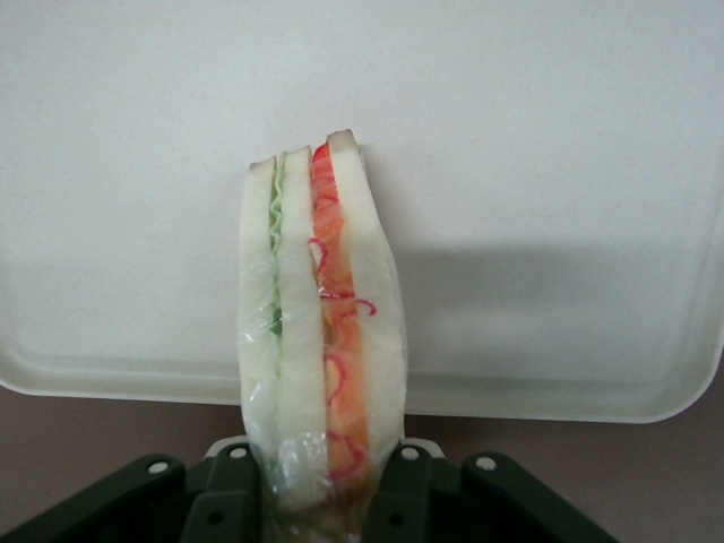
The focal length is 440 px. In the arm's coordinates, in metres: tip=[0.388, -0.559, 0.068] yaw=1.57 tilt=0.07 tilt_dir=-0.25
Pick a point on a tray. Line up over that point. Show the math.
Tray: at (541, 138)
Spot straight below the gripper: (332, 417)
Offset right in the image ≈ 0.092 m
Offset up in the image ≈ 0.103 m
Image right, in the arm's axes = (cos(yaw), sin(yaw)) = (cos(1.57), sin(1.57)) = (0.001, 1.000)
Image up, in the arm's axes = (-sin(yaw), cos(yaw)) = (-1.000, 0.001)
Move = offset right × image right + offset up × image up = 0.092 × (0.001, 1.000) + 0.103 × (-1.000, 0.001) = (-0.103, 0.092) m
New position = tip + move = (0.388, -0.559) + (-0.103, 0.092) = (0.285, -0.467) m
Distance to move = √((-0.103)² + 0.092²) = 0.138 m
Lined up to begin with (within 0.02 m)? 0.138 ≥ 0.02, so no
